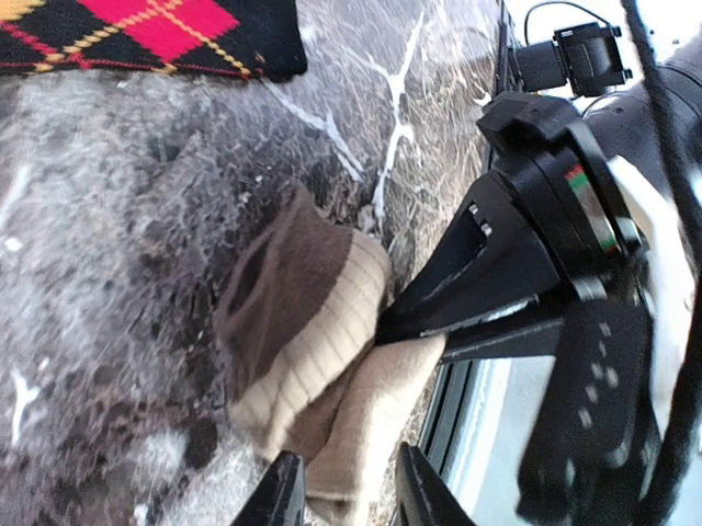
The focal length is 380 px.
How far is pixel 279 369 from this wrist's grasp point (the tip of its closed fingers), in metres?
0.034

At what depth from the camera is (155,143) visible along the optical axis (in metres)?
0.092

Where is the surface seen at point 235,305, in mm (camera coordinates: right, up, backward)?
(-32, -12, -111)

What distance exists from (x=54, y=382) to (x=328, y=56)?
15.6 centimetres

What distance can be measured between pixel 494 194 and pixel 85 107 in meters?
0.136

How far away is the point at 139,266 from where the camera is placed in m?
0.089

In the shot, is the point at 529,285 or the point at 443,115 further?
the point at 443,115

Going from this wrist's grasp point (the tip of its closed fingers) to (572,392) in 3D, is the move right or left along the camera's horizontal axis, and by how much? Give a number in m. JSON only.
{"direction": "right", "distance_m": 0.039}

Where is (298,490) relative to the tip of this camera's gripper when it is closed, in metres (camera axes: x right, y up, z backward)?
(-0.013, -0.003, 0.010)

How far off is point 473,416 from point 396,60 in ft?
0.770

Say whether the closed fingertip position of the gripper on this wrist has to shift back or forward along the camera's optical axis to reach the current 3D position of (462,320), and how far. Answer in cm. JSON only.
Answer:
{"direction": "forward", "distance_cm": 2.9}

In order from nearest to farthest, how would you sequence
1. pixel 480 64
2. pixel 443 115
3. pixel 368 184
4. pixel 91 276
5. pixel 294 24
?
pixel 91 276 < pixel 294 24 < pixel 368 184 < pixel 443 115 < pixel 480 64

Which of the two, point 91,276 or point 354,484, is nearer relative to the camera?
point 91,276

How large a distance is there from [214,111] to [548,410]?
0.118m

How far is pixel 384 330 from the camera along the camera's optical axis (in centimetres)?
13.7

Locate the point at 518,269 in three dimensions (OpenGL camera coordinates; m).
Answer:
(0.053, -0.001, -0.104)

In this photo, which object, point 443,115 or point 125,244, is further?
point 443,115

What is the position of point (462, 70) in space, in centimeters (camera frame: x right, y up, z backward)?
(10.0, 16.0, -27.3)

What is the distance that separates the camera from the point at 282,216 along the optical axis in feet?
0.415

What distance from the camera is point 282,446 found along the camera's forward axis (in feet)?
0.357

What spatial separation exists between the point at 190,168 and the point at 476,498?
1.008ft

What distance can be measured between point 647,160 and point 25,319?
17.7 cm

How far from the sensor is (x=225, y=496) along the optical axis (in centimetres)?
10.1

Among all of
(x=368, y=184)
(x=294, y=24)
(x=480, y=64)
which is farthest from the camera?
(x=480, y=64)

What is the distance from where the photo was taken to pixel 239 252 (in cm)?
11.3

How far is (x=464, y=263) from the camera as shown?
142mm

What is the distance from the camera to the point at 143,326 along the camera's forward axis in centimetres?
8.8
